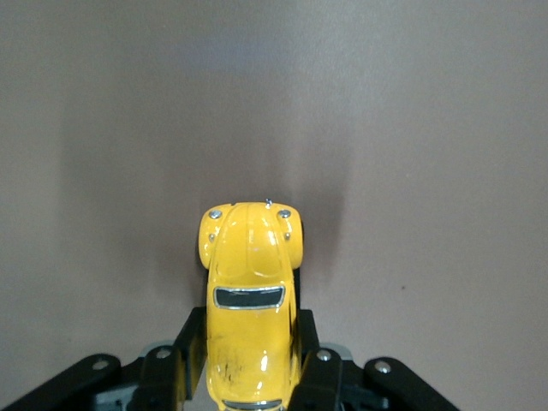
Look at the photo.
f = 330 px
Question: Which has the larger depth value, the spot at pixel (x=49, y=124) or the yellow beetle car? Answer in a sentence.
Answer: Depth comparison of the spot at pixel (x=49, y=124) and the yellow beetle car: the farther is the spot at pixel (x=49, y=124).

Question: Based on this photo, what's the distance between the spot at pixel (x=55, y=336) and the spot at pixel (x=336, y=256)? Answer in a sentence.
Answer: Taking depth into account, the spot at pixel (x=55, y=336) and the spot at pixel (x=336, y=256) are 14.6 cm apart.

